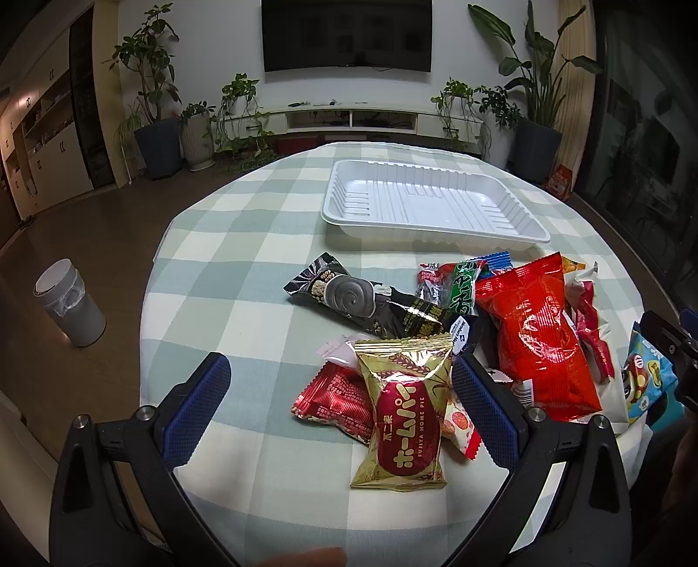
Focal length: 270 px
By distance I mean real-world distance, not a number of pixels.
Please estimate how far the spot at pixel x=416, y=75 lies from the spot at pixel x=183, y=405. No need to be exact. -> 2.5 metres
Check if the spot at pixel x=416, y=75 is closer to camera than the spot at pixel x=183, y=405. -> No
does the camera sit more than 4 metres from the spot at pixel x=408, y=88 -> No
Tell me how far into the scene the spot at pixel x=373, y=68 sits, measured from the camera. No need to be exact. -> 1.7 metres
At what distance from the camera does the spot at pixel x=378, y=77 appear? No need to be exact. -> 1.8 metres
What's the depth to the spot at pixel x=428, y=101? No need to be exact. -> 1.8 metres
